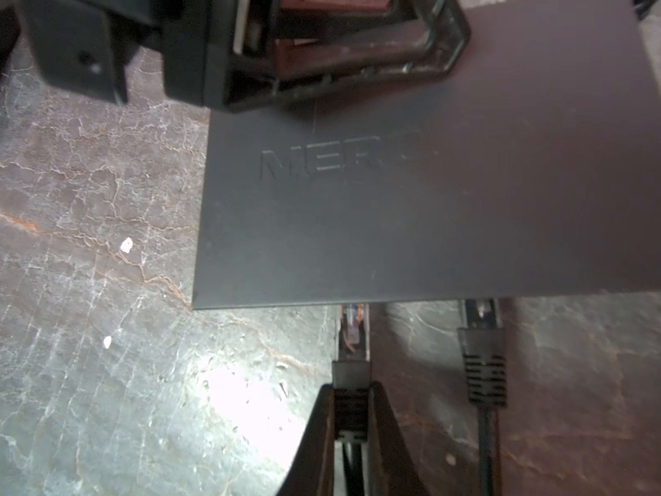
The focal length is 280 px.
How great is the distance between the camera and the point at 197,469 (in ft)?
0.388

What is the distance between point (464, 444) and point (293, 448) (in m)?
0.063

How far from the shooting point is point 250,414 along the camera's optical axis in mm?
117

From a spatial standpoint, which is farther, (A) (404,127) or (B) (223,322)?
(B) (223,322)

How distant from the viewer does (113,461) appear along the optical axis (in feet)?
0.419

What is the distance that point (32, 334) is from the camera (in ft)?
0.502

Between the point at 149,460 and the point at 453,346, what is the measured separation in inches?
5.22

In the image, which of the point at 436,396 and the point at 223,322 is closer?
the point at 436,396

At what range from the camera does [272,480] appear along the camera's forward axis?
0.361 ft

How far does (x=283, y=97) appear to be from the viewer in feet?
0.278

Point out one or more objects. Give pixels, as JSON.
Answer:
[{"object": "black plug", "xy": [351, 369]}]

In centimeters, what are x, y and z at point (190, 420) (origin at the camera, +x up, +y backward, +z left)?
(-6.8, -12.3, 5.8)

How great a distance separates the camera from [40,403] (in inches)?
5.63

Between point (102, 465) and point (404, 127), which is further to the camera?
point (102, 465)

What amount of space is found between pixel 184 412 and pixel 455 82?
0.540 ft

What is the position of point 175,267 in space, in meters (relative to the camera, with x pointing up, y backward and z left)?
(-0.008, -0.141, 0.075)

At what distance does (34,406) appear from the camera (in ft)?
0.471

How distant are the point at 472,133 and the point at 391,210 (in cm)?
3.8
